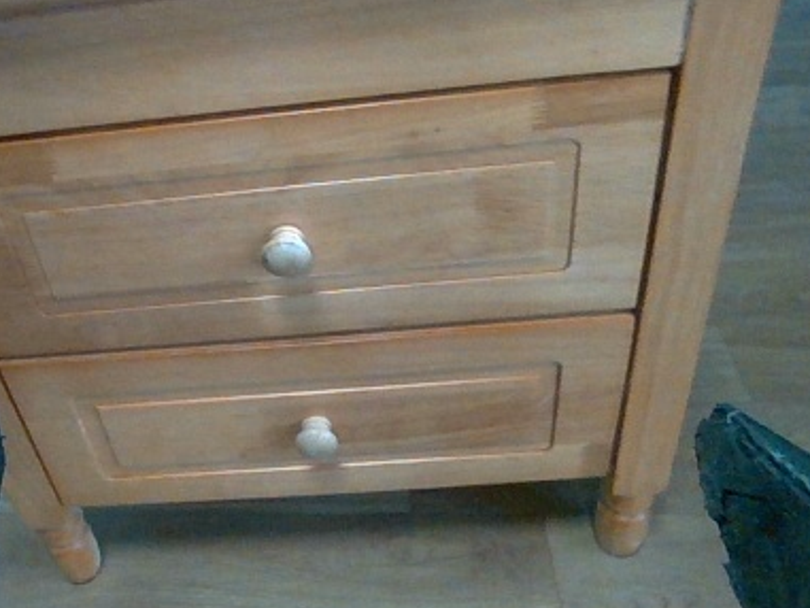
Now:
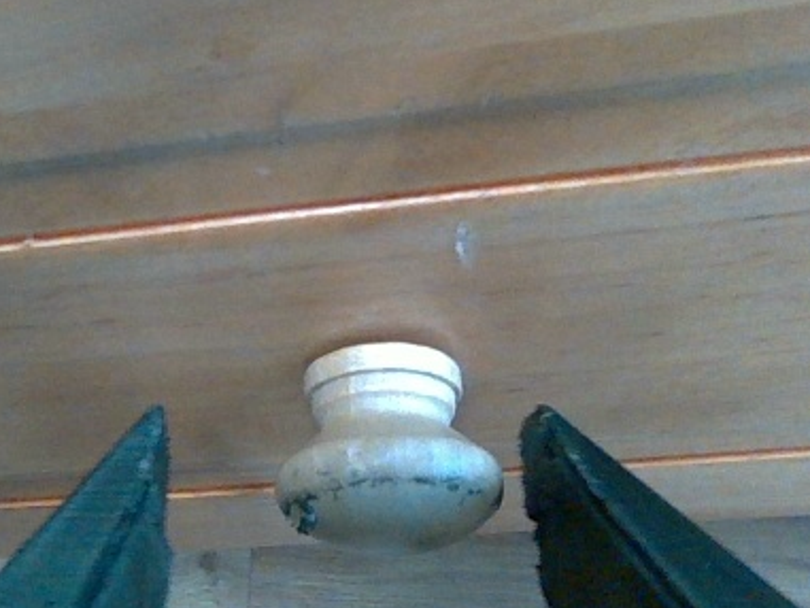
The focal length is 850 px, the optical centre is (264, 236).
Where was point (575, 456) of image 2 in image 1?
on the gripper
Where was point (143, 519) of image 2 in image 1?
on the gripper
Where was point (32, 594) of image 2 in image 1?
on the gripper
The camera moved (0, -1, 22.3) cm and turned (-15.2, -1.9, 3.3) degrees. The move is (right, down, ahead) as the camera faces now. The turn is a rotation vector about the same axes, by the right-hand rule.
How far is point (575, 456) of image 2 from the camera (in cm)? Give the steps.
Match in image 1: it moves with the camera, so can't triangulate
Estimated depth ≈ 8.4 cm
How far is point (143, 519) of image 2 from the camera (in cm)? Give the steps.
Match in image 1: it moves with the camera, so can't triangulate
Estimated depth ≈ 8.2 cm
